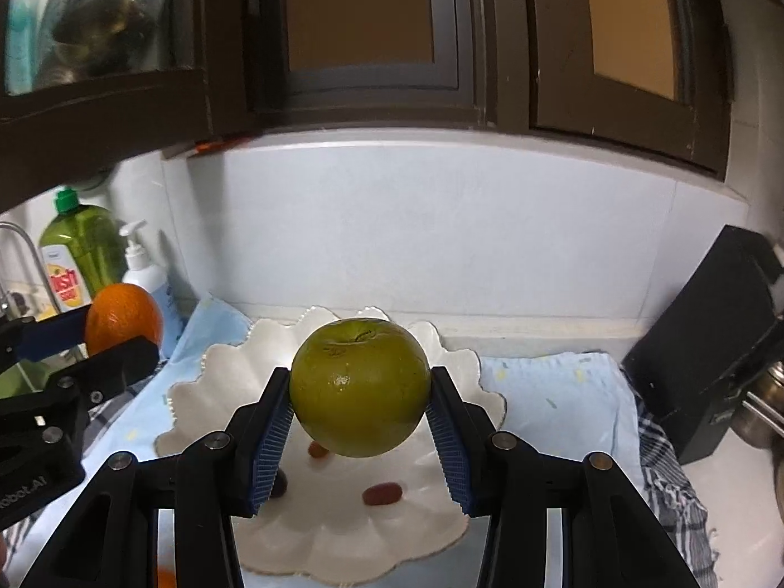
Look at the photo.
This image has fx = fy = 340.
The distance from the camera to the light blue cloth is 30.9 cm.
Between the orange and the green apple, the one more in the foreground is the green apple.
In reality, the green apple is 4.4 cm wide.
